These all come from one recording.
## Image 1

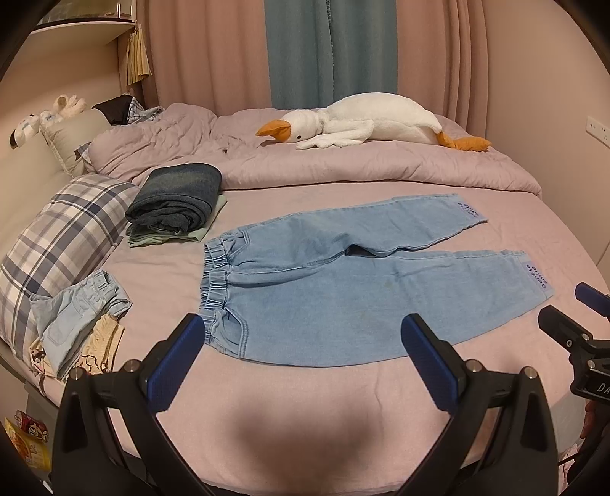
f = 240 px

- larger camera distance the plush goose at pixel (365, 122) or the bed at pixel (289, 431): The plush goose.
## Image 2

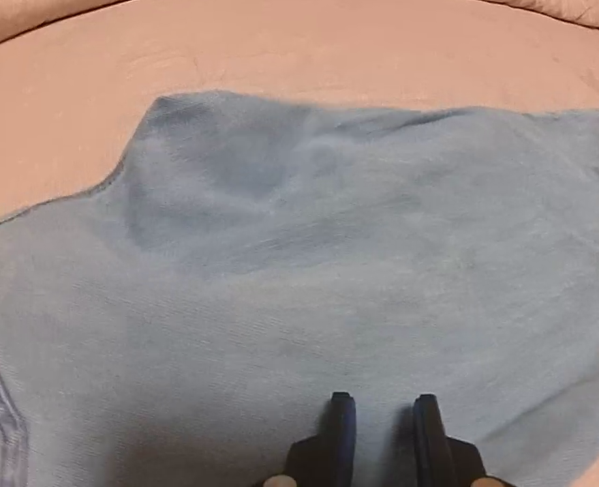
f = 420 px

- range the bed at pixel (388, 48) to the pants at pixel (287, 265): 234 millimeters.
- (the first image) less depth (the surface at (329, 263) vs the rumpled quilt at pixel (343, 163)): The surface at (329, 263).
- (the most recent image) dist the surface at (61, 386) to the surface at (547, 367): 170 millimeters.
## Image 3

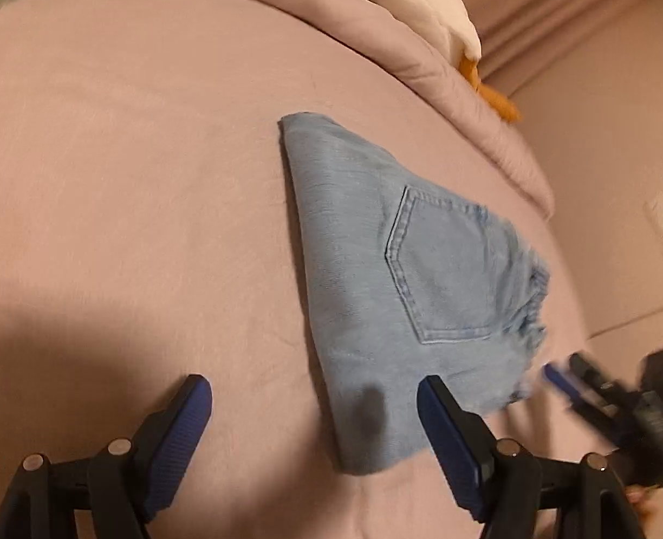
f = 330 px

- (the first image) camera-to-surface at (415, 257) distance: 395 millimeters.
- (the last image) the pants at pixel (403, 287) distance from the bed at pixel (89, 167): 158 millimeters.
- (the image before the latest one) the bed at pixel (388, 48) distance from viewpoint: 303 millimeters.
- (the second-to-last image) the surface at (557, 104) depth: 286 millimeters.
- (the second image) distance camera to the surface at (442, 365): 128 millimeters.
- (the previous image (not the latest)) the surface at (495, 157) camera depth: 199 millimeters.
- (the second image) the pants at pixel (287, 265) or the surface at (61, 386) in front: The surface at (61, 386).
